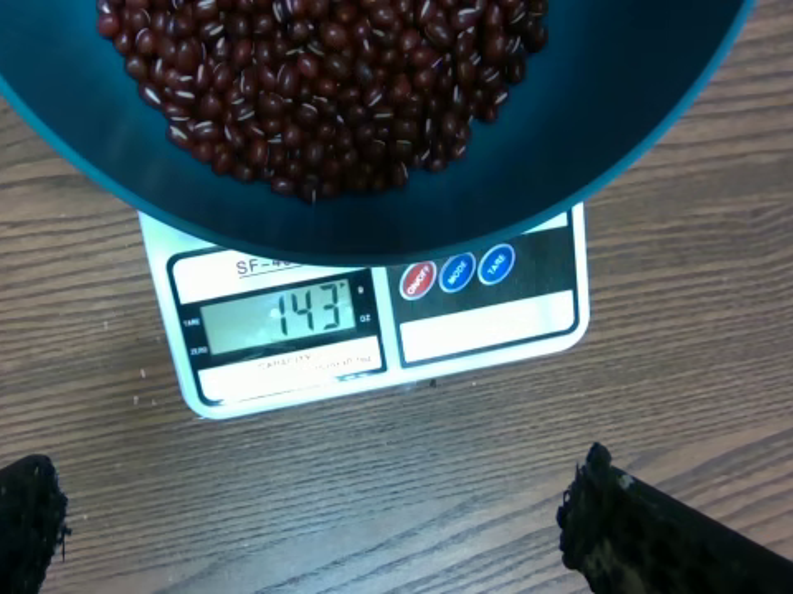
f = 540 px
Along the gripper's own axes, the blue bowl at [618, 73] is offset from the fingertips by 70 mm to the right, 65 mm up and 66 mm forward.
The forward distance from the fingertips along the approach axis to the scale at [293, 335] is 95 mm.
Horizontally, the scale is offset from the gripper to the left.
